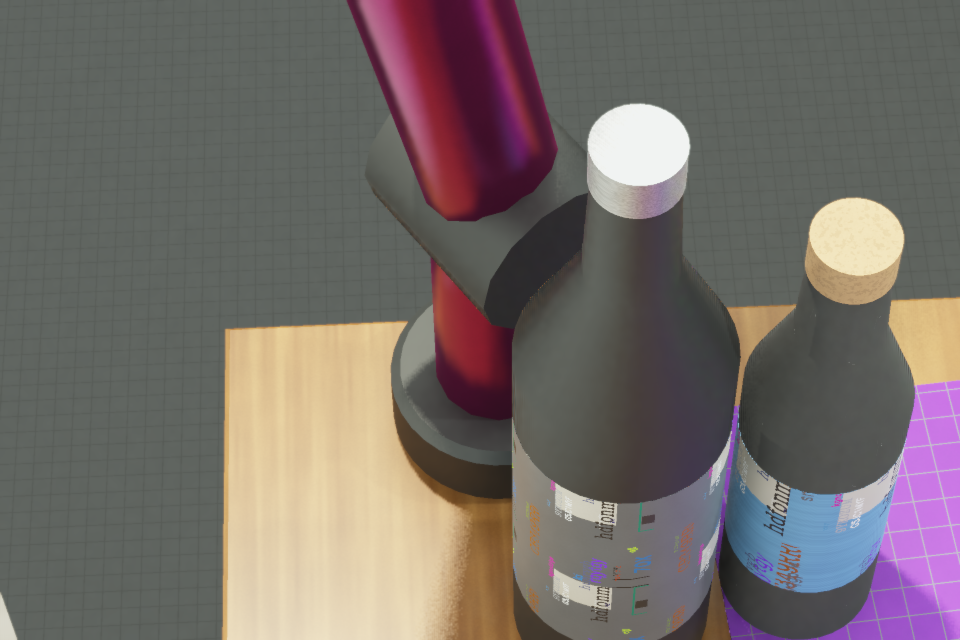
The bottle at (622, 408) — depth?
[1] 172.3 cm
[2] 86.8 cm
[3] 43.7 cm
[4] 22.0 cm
[2]
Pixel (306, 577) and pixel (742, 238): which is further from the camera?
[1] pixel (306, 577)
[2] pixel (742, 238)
[2]
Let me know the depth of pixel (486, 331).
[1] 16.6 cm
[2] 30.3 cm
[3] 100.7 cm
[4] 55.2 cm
[3]
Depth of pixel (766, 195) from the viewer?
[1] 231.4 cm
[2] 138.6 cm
[1]
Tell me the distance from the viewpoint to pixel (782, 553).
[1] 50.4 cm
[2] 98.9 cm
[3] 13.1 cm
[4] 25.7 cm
[2]
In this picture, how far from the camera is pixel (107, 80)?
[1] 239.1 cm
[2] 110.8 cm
[1]
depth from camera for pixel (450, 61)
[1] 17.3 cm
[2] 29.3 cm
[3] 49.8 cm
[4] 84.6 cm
[4]
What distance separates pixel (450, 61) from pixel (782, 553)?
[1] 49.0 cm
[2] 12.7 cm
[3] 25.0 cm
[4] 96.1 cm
[3]
